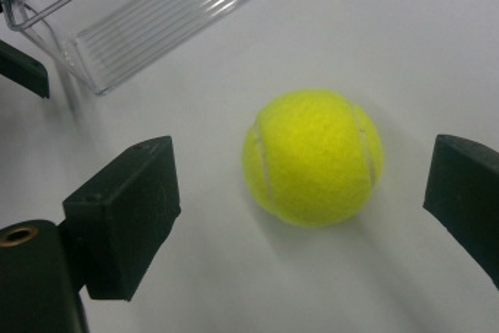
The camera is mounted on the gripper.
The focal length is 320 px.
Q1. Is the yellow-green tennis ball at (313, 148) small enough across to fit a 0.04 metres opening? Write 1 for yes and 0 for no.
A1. 0

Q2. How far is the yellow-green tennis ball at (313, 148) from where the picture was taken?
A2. 12.4 centimetres

